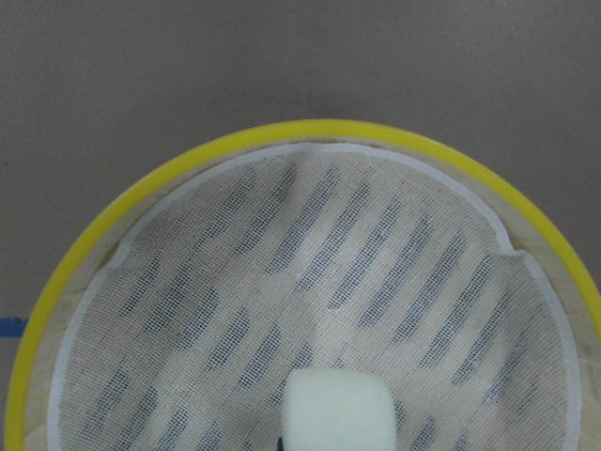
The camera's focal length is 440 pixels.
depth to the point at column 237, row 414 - 18.8 cm
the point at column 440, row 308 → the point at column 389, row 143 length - 8.0 cm
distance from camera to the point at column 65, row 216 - 21.2 cm
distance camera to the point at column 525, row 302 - 18.5 cm
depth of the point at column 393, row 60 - 21.7 cm
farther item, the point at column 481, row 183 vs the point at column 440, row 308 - the point at column 440, row 308
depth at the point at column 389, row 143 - 15.9 cm
